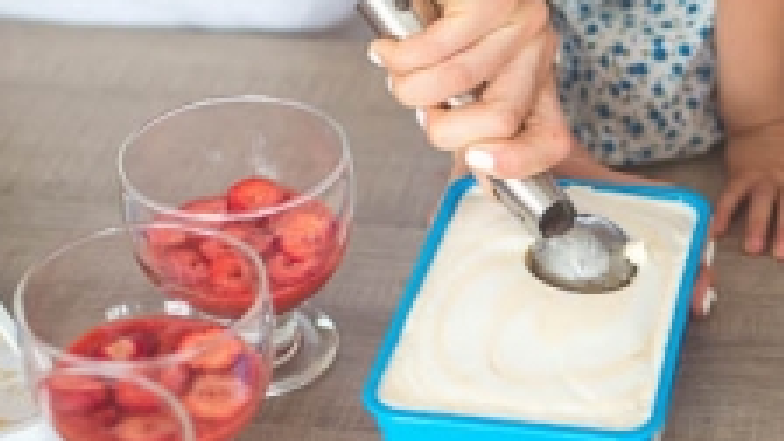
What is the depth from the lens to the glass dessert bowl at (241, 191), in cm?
116.2
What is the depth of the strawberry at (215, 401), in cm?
98.5
